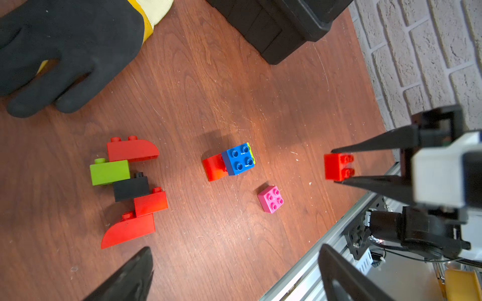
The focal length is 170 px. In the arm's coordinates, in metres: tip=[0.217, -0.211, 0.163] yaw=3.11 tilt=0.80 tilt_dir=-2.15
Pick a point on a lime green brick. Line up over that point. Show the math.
Lime green brick: at (108, 172)
Spot straight below the gripper: (183, 214)
Offset right in the image ~ -0.083 m
Offset up in the image ~ 0.047 m
Image right, in the arm's axes = (cos(yaw), sin(yaw)) = (cos(3.11), sin(3.11)) = (-1.000, 0.032)
Image up, in the arm's axes = (-sin(yaw), cos(yaw)) = (-0.032, -1.000)
Move = offset right * image right + offset up * image up = -0.083 * (-1.000, 0.032) + 0.047 * (-0.032, -1.000) = (0.081, -0.050) m
Target = tip + move = (0.217, -0.211) + (0.081, -0.050) = (0.298, -0.261) m
Distance to move = sqrt(0.081**2 + (-0.050)**2) = 0.095 m
Lined up before the move (within 0.02 m)? 0.095 >= 0.02, so no
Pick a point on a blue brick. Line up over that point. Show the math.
Blue brick: at (238, 159)
Spot straight below the gripper: (183, 214)
Offset right in the image ~ 0.052 m
Offset up in the image ~ 0.066 m
Image right, in the arm's axes = (cos(yaw), sin(yaw)) = (cos(3.11), sin(3.11)) = (-1.000, 0.032)
Image up, in the arm's axes = (-sin(yaw), cos(yaw)) = (-0.032, -1.000)
Move = offset right * image right + offset up * image up = 0.052 * (-1.000, 0.032) + 0.066 * (-0.032, -1.000) = (-0.054, -0.064) m
Target = tip + move = (0.217, -0.211) + (-0.054, -0.064) = (0.163, -0.275) m
Distance to move = sqrt((-0.054)**2 + (-0.064)**2) = 0.084 m
Lined up before the move (within 0.02 m)? 0.084 >= 0.02, so no
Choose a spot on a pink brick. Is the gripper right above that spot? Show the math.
Pink brick: at (270, 198)
Spot straight below the gripper: (183, 214)
Offset right in the image ~ 0.132 m
Offset up in the image ~ 0.018 m
Image right, in the arm's axes = (cos(yaw), sin(yaw)) = (cos(3.11), sin(3.11)) = (-1.000, 0.032)
Image up, in the arm's axes = (-sin(yaw), cos(yaw)) = (-0.032, -1.000)
Move = offset right * image right + offset up * image up = 0.132 * (-1.000, 0.032) + 0.018 * (-0.032, -1.000) = (-0.133, -0.014) m
Target = tip + move = (0.217, -0.211) + (-0.133, -0.014) = (0.084, -0.225) m
Distance to move = sqrt((-0.133)**2 + (-0.014)**2) = 0.134 m
Lined up (within 0.02 m)? 0.134 >= 0.02, so no
